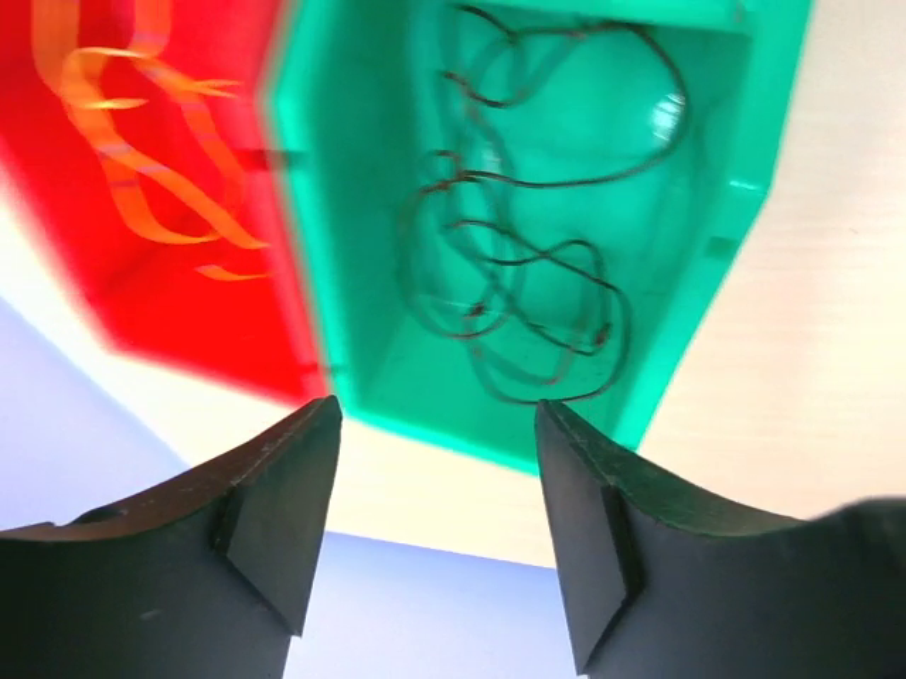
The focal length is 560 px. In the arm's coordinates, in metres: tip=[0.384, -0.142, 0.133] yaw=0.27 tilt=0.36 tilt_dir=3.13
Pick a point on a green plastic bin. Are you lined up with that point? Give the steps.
Green plastic bin: pixel (357, 99)
Spot straight below the gripper: (533, 203)
Offset right in the image ≈ -0.045 m
Offset up in the image ≈ 0.054 m
Image right, in the arm's axes = (cos(yaw), sin(yaw)) = (cos(0.27), sin(0.27)) = (0.964, 0.267)
Image up, in the arm's axes = (-sin(yaw), cos(yaw)) = (-0.267, 0.964)
Move = offset right × image right + offset up × image up = -0.045 × (0.964, 0.267) + 0.054 × (-0.267, 0.964) = (-0.058, 0.040) m
Goal = tip + move = (0.384, -0.142) + (-0.058, 0.040) = (0.326, -0.102) m
Length of the move = √((-0.058)² + 0.040²) = 0.070 m
Lined up (within 0.02 m)? 0.070 ≥ 0.02, so no
